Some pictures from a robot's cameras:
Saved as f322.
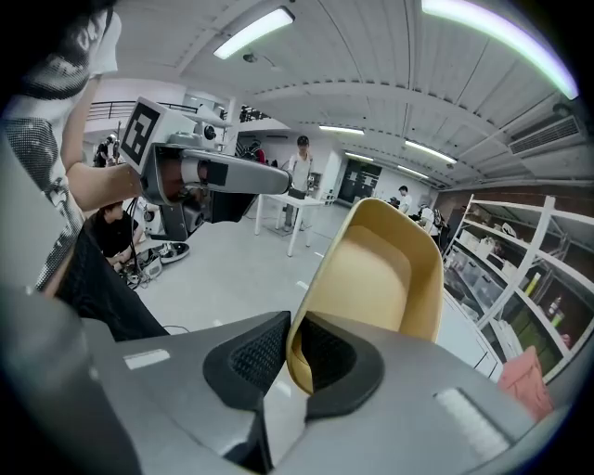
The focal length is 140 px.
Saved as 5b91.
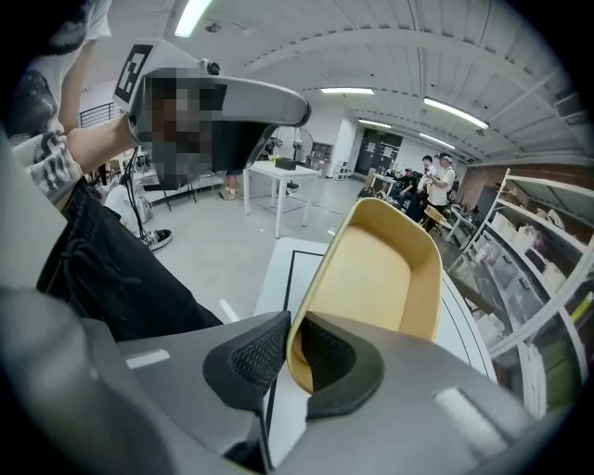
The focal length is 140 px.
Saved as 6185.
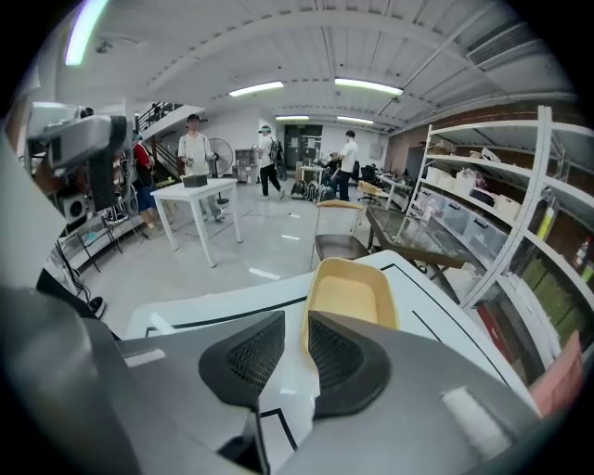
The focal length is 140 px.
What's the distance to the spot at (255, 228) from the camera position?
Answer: 213 cm
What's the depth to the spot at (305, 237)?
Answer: 201 cm
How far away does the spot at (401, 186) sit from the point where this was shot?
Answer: 312 cm
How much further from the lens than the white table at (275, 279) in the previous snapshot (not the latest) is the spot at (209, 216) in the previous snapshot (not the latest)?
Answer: 162 cm
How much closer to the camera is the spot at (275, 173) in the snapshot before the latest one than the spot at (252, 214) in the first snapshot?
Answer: 180 cm
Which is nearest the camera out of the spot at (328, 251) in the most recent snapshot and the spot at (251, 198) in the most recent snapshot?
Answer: the spot at (328, 251) in the most recent snapshot
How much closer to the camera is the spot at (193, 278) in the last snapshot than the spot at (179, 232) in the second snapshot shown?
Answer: 35 cm
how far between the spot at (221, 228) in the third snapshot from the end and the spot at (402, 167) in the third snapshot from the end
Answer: 643 cm
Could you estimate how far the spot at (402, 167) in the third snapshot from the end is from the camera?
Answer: 436 cm
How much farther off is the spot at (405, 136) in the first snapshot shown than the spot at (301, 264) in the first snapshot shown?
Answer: 77 cm
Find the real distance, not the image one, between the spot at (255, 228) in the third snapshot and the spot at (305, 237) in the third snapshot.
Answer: 80 cm
